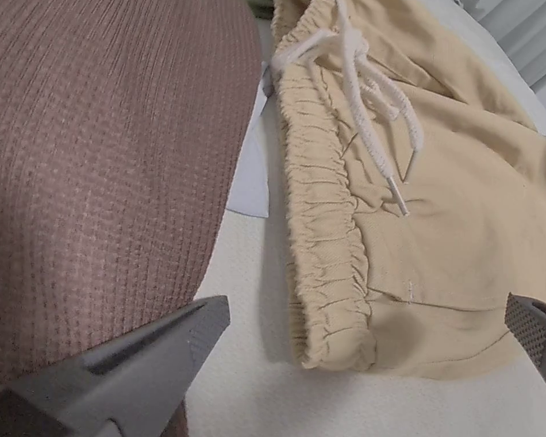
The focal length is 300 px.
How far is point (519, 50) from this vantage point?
1167mm

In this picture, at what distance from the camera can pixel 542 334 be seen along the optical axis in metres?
0.059

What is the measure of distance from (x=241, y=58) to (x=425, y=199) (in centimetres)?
12.0

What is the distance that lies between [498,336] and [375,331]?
9.4 centimetres

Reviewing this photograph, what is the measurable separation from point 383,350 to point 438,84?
7.34 inches

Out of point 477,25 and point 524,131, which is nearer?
point 524,131

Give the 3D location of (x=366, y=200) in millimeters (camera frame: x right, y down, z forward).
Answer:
(41, -7, 130)

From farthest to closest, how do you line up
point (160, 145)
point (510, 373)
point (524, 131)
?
1. point (524, 131)
2. point (510, 373)
3. point (160, 145)

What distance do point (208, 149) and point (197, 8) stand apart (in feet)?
0.206

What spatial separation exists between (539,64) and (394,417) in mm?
2246

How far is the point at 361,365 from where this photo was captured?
105 millimetres

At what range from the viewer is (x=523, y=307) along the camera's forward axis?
0.070 meters

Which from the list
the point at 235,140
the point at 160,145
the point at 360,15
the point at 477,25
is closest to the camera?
the point at 160,145

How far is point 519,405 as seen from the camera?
122 millimetres

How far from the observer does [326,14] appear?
128 millimetres

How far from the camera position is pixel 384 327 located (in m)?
0.113

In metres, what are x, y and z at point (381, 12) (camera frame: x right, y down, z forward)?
(0.065, -0.133, 0.155)

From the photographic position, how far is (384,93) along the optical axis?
145mm

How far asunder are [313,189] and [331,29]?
0.084 metres

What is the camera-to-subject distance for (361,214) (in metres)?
0.126

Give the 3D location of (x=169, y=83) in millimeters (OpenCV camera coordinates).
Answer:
(-33, -38, 84)

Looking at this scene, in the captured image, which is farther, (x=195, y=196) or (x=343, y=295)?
(x=343, y=295)

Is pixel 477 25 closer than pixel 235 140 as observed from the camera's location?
No
